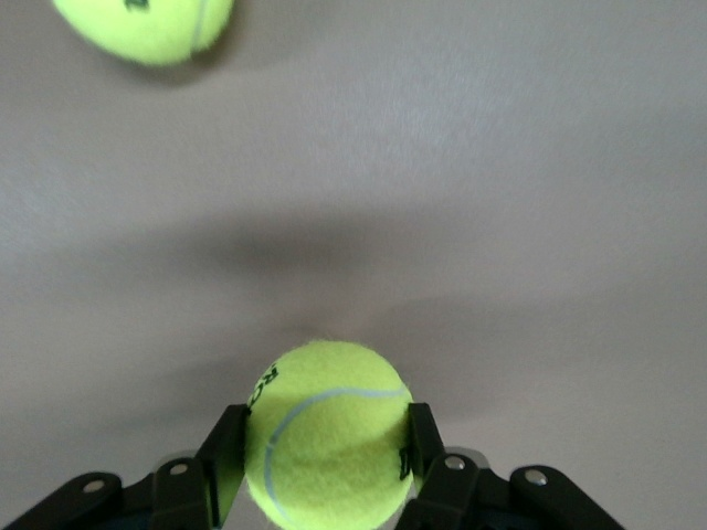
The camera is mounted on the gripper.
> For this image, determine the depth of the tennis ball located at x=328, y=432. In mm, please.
133 millimeters
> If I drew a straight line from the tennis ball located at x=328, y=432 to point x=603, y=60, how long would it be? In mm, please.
194 millimeters
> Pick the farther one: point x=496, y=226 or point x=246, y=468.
point x=496, y=226
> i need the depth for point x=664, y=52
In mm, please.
188 millimeters
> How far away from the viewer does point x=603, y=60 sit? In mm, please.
188 millimeters
